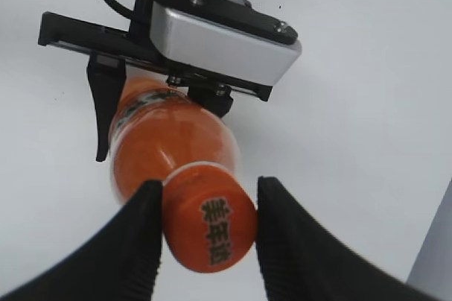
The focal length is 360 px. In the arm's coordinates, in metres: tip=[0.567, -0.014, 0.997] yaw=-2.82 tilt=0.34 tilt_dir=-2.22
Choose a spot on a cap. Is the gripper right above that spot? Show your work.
Cap: pixel (210, 230)
Going straight down, the gripper lands at: (211, 209)
Error right in the image ≈ -0.003 m
Error up in the image ≈ -0.003 m
Image right, in the arm's axes = (cos(yaw), sin(yaw)) = (cos(-2.82), sin(-2.82)) = (-0.949, -0.316)
Image up, in the arm's axes = (-sin(yaw), cos(yaw)) = (0.316, -0.949)
Move = error right × image right + error up × image up = -0.003 × (-0.949, -0.316) + (-0.003) × (0.316, -0.949) = (0.002, 0.004) m
Goal = tip + move = (0.567, -0.014) + (0.002, 0.004) = (0.569, -0.010) m
Length of the move = √(0.002² + 0.004²) = 0.004 m
Lined up (within 0.02 m)? 0.004 < 0.02, so yes
